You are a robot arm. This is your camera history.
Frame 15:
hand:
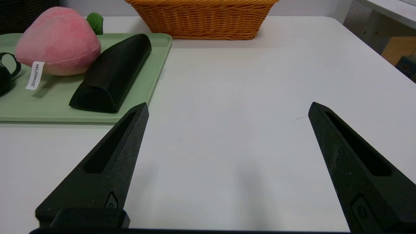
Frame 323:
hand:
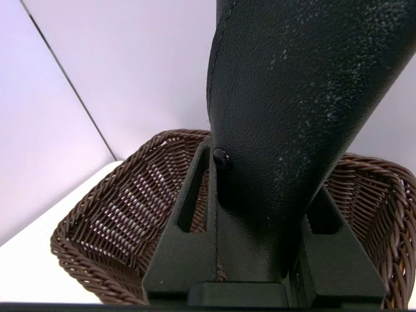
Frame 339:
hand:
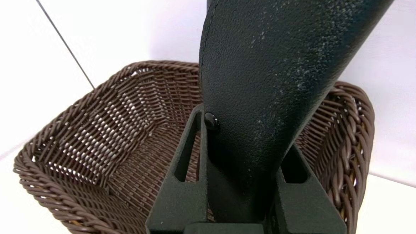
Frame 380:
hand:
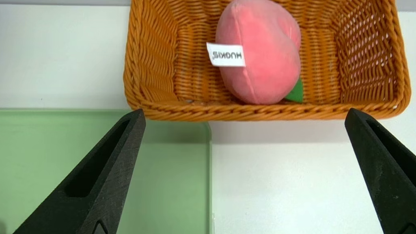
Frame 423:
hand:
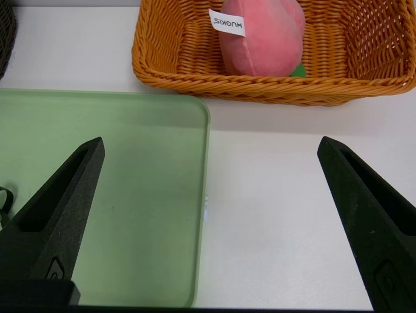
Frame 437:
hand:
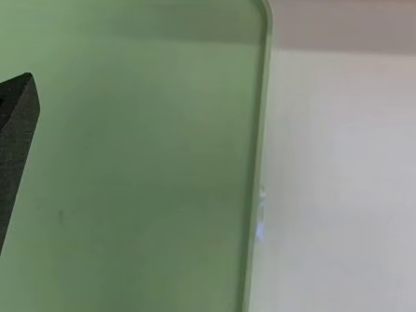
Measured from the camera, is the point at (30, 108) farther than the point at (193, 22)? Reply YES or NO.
NO

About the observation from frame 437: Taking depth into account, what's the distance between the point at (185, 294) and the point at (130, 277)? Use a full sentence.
In the real scene, the point at (185, 294) and the point at (130, 277) are separated by 31 mm, point to point.

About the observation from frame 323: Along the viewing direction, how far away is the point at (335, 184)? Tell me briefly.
The camera depth at the point at (335, 184) is 258 mm.

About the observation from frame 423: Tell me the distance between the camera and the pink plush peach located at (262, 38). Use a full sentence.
The pink plush peach located at (262, 38) is at a depth of 282 mm.

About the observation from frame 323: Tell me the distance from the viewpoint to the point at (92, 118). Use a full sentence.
The estimated depth of the point at (92, 118) from the camera is 544 mm.

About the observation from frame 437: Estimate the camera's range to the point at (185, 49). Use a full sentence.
The point at (185, 49) lies at roughly 366 mm from the camera.

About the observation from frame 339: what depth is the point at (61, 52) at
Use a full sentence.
Along the camera's viewing axis, the point at (61, 52) is 464 mm out.

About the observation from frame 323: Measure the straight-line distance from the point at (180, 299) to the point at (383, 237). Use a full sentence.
As the crow flies, the point at (180, 299) to the point at (383, 237) is 206 mm.

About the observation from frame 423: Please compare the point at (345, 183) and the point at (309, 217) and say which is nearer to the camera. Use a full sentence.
From the camera's viewpoint, the closer of the point at (345, 183) and the point at (309, 217) is the point at (345, 183).

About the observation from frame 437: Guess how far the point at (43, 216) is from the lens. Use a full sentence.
From the lens, the point at (43, 216) is about 345 mm away.

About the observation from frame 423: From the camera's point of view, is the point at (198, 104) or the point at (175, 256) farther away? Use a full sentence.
Measured from the camera, the farther of the point at (175, 256) and the point at (198, 104) is the point at (198, 104).

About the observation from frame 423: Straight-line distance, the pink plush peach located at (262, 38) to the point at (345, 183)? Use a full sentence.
The distance of the pink plush peach located at (262, 38) from the point at (345, 183) is about 220 mm.

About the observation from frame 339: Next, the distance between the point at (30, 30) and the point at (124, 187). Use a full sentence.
The actual distance between the point at (30, 30) and the point at (124, 187) is close to 351 mm.

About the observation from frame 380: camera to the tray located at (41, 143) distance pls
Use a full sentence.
From the lens, the tray located at (41, 143) is about 341 mm away.

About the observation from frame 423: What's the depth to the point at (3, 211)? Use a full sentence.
From the lens, the point at (3, 211) is about 313 mm away.

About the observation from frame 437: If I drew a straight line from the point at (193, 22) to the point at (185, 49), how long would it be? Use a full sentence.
The point at (185, 49) lies at a distance from the point at (193, 22) of about 19 mm.

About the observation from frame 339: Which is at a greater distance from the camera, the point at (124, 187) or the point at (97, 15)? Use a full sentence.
Between the point at (124, 187) and the point at (97, 15), the more distant from the lens is the point at (97, 15).

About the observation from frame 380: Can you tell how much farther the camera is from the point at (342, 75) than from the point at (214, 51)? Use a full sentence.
Seen from the camera, the point at (342, 75) lies further off than the point at (214, 51) by about 111 mm.

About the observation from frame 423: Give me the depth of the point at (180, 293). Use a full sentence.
Seen from the camera, the point at (180, 293) lies at a depth of 299 mm.

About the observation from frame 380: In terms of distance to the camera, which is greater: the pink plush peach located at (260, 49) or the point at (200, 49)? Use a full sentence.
Out of the pink plush peach located at (260, 49) and the point at (200, 49), the one further from the camera is the point at (200, 49).

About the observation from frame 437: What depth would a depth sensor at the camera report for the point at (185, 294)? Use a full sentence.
In camera coordinates, the point at (185, 294) has a depth of 325 mm.

